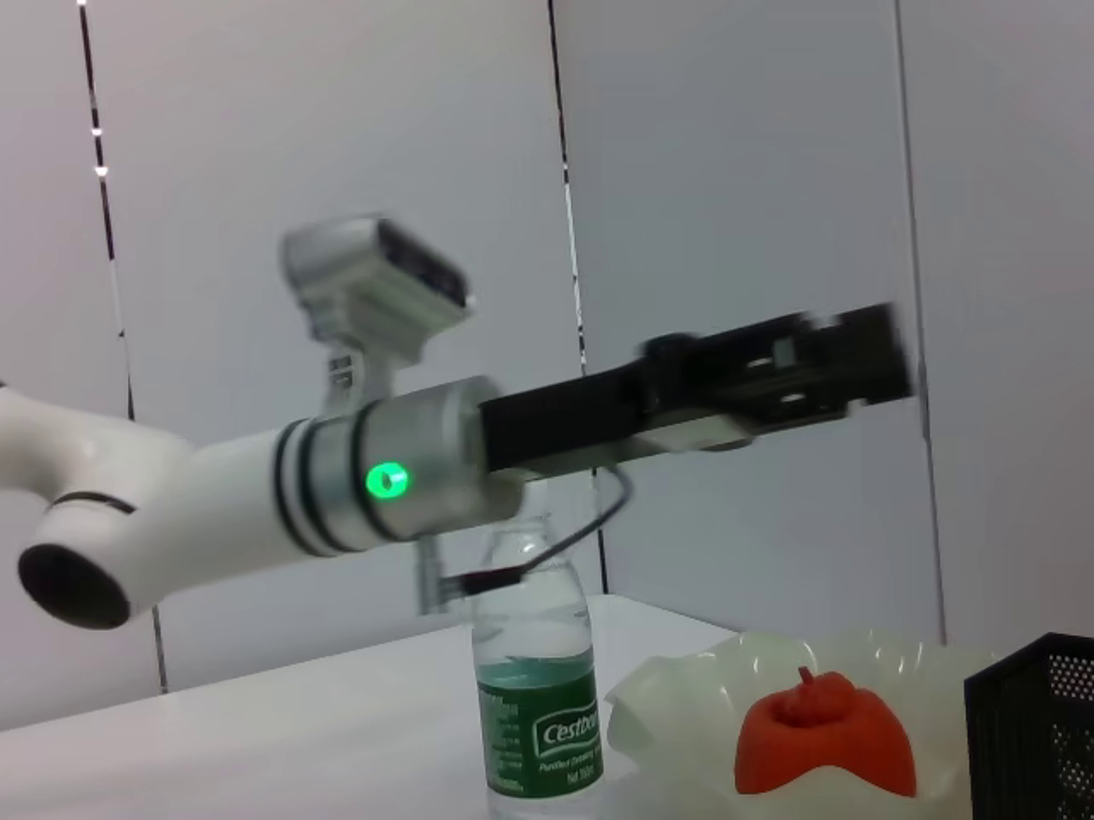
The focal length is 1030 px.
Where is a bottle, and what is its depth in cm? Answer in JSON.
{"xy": [530, 627], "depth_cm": 50.7}
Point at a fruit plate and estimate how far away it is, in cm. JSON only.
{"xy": [677, 708], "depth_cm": 58.7}
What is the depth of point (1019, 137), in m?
0.576
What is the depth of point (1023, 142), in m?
0.574
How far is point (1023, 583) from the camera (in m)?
0.605
